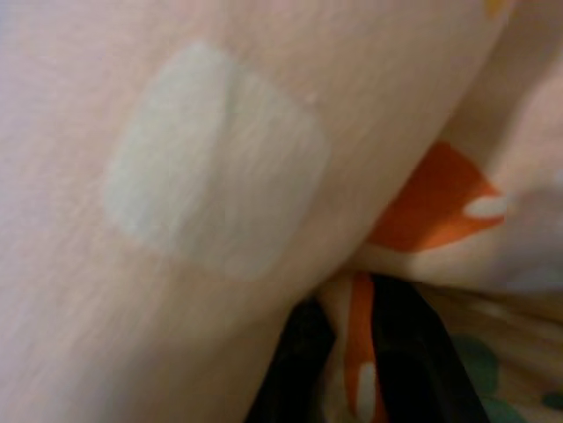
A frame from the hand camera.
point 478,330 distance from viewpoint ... 8.7 centimeters
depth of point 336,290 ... 8.1 centimeters
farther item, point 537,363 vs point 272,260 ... point 537,363
